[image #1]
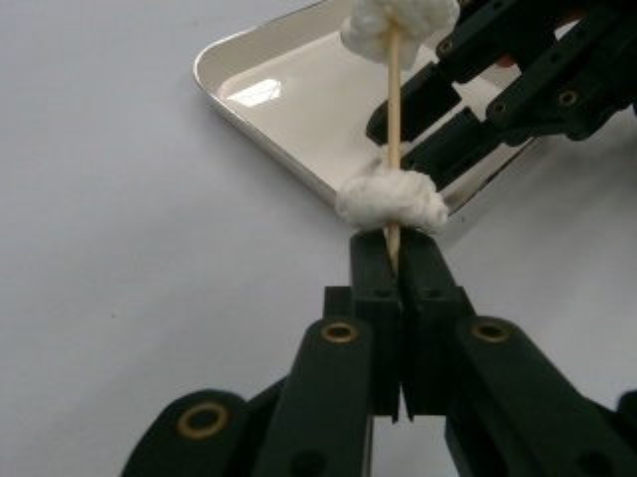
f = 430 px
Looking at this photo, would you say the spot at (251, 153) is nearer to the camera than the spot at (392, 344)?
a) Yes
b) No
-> b
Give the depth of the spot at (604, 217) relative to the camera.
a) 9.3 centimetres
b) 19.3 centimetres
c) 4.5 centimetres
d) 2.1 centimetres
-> b
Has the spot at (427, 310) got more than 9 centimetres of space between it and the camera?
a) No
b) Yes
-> a
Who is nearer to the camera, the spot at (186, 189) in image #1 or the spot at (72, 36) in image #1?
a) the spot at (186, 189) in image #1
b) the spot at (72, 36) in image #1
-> a
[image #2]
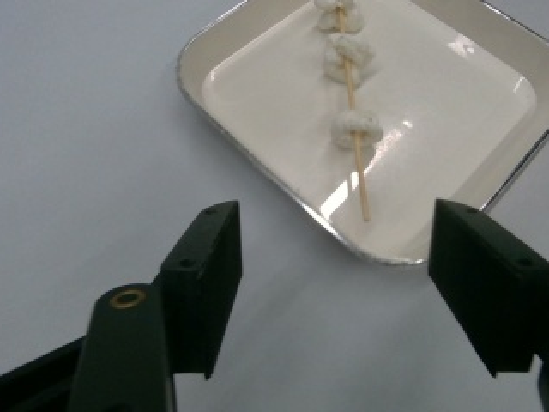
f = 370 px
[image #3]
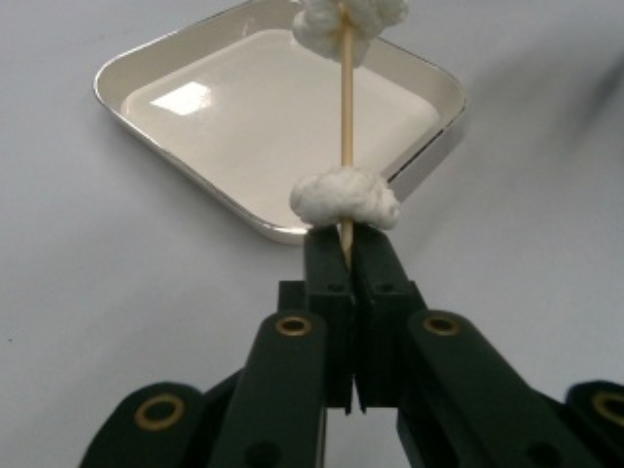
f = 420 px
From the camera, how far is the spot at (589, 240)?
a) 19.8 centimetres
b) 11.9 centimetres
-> a
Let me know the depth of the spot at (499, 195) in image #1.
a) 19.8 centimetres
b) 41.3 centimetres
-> a
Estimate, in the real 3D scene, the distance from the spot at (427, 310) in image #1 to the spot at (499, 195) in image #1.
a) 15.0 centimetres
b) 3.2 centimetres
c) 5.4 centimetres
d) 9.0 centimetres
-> a
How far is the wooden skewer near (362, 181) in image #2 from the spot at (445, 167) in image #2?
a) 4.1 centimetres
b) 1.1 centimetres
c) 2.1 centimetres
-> a
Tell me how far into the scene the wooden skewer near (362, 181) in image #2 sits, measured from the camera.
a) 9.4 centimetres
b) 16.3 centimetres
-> b
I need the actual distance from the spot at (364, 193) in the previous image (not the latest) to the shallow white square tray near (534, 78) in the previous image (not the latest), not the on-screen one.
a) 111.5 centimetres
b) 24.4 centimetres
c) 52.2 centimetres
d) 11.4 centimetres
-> d
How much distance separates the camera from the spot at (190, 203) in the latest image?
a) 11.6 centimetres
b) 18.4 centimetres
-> b
